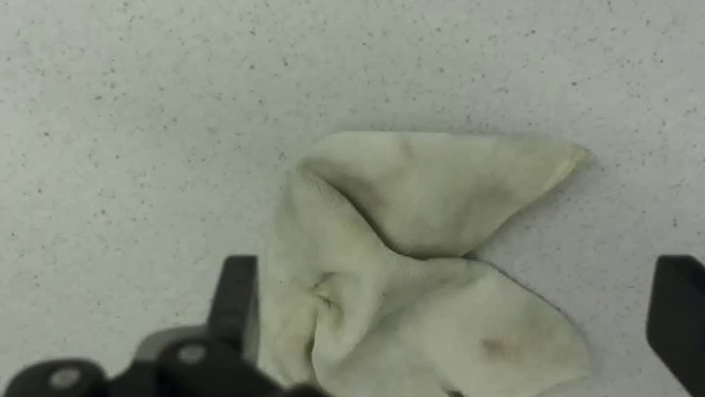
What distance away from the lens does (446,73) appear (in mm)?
364

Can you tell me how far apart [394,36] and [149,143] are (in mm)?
140

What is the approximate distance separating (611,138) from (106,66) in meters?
0.260

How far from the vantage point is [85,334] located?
0.435m

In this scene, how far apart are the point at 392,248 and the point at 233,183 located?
9.7cm

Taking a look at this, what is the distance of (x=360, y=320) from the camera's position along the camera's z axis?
1.405ft

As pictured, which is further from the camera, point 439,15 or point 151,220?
point 151,220

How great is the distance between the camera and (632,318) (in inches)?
16.86

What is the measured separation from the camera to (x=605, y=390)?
1.480 feet

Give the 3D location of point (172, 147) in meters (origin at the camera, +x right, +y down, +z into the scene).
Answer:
(-0.096, -0.027, 0.381)

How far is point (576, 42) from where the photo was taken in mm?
357

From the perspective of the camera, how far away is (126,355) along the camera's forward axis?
0.441 m

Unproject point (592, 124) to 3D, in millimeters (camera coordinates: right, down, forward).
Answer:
(121, -38, 376)

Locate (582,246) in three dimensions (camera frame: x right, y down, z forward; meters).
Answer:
(0.125, 0.026, 0.407)

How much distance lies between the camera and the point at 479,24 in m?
0.353

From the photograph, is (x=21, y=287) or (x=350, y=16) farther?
(x=21, y=287)

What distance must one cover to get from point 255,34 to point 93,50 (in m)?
0.083

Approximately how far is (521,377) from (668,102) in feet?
0.564

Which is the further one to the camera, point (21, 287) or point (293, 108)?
point (21, 287)

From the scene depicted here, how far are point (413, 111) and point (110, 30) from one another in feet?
0.517

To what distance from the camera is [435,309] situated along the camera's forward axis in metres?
0.426
